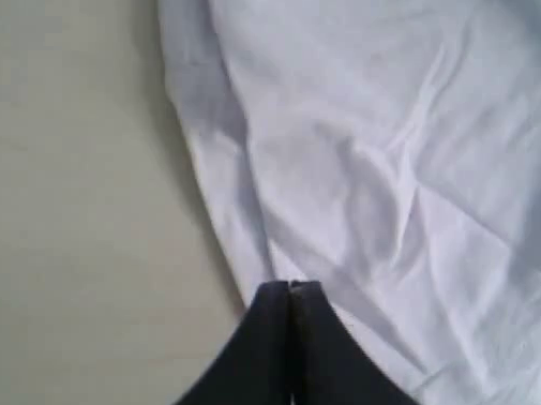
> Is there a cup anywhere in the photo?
No, there isn't one.
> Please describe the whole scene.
A piece of white cloth with folds and wrinkles lies on a plain, pale beige surface. The cloth fills much of the right side, while the left side is mostly bare. A dark gripper tip pokes in at the bottom.
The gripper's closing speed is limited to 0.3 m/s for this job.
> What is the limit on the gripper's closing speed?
0.3 m/s
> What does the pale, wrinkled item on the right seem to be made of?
It seems to be made of soft fabric.
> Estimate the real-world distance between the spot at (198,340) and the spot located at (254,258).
3.4 cm
